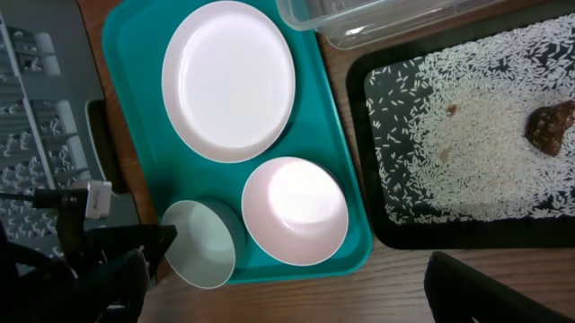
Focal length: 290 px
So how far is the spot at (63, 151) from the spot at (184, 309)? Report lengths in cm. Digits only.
30.5
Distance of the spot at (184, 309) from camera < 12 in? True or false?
False.
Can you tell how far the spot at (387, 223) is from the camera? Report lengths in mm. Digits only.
314
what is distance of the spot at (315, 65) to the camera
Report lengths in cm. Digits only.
31.3
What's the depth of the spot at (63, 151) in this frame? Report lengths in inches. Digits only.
15.9
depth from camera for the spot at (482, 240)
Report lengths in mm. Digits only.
276
